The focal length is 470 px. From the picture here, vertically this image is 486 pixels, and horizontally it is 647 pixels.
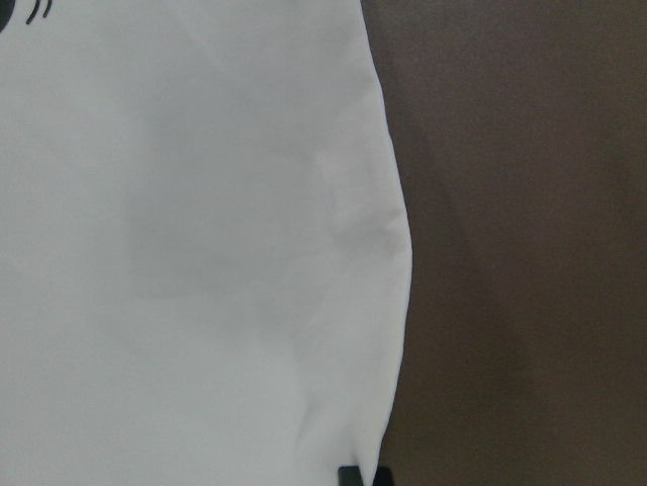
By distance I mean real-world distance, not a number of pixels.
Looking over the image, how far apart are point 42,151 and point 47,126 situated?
0.013 m

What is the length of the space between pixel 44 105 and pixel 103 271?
88 millimetres

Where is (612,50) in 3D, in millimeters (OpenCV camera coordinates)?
(122, -81, 198)

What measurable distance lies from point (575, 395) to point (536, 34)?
153 mm

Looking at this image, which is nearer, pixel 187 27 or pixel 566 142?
pixel 566 142

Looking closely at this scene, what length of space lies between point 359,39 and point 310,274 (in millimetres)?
108

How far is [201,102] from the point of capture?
0.220 meters

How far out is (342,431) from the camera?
181 millimetres

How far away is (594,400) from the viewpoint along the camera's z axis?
7.45 inches

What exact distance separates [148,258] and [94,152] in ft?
0.191

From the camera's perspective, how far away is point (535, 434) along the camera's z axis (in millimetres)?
191

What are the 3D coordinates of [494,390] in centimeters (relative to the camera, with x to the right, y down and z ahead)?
(7.1, 6.2, 19.5)

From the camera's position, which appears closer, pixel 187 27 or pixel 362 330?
pixel 362 330

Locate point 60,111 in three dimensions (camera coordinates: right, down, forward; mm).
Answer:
(-129, -63, 227)

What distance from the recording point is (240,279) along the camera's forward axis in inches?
8.32

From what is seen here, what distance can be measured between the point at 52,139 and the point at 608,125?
254mm

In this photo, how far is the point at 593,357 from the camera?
19.0 cm

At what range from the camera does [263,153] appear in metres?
0.214

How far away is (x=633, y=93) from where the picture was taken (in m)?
0.195

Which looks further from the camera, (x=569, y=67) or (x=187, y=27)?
(x=187, y=27)

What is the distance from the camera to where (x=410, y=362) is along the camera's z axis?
0.657 feet
